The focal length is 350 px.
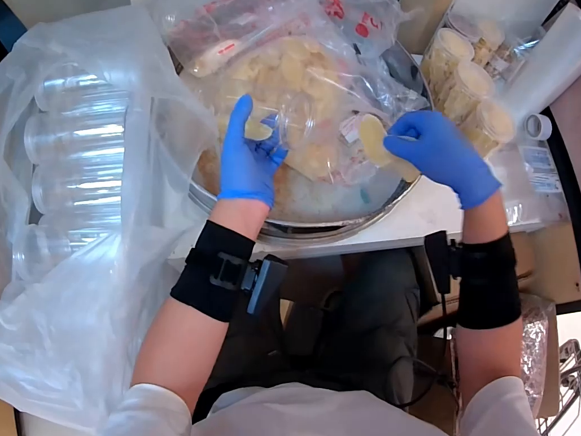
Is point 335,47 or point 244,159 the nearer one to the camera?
point 244,159

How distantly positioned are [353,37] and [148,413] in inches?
27.64

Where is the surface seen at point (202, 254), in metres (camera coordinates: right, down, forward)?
(-0.097, 0.041, 0.375)

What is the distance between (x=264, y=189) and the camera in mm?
389

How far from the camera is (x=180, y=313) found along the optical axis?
34.4 centimetres

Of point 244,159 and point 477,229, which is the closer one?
point 477,229

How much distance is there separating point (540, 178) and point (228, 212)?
65.3 cm

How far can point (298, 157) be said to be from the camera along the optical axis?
1.763 feet

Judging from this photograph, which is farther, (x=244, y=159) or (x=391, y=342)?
(x=391, y=342)

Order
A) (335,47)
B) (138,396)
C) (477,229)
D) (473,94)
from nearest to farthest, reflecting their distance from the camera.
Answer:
(138,396)
(477,229)
(473,94)
(335,47)

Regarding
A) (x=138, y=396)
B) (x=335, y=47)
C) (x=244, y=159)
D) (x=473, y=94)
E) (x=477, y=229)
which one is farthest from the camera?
(x=335, y=47)

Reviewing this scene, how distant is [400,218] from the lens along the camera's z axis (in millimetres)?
538

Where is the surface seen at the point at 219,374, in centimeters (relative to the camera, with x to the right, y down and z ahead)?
(-11.2, 25.8, 52.0)

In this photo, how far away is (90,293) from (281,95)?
40.4 centimetres

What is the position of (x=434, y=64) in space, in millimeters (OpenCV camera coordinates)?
(259, -266, 530)

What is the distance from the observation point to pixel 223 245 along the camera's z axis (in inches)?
15.05

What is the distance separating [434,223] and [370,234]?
0.118 meters

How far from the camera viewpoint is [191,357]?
33.6 cm

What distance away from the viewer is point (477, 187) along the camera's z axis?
0.309 m

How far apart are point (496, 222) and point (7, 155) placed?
0.579 metres

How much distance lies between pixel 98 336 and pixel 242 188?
21.9 cm

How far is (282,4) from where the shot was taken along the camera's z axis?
51.9cm

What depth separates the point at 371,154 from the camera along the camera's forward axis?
1.375ft
